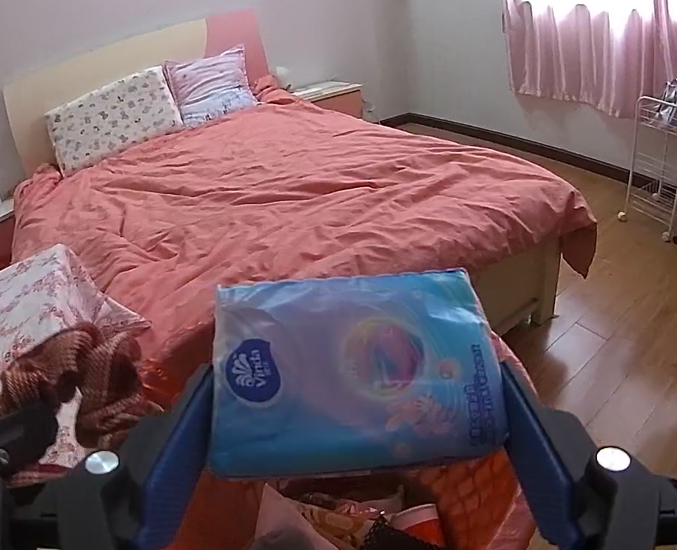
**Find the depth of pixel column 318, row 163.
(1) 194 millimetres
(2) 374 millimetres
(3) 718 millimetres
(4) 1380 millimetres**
(4)

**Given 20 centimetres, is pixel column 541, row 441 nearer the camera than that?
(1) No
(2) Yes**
(2)

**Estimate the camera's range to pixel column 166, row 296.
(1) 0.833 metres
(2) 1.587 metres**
(1)

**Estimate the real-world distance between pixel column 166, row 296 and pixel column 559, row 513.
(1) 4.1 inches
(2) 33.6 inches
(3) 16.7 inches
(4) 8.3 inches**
(2)

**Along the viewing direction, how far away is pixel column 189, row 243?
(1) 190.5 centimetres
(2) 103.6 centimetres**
(2)

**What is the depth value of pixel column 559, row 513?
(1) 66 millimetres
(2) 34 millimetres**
(1)

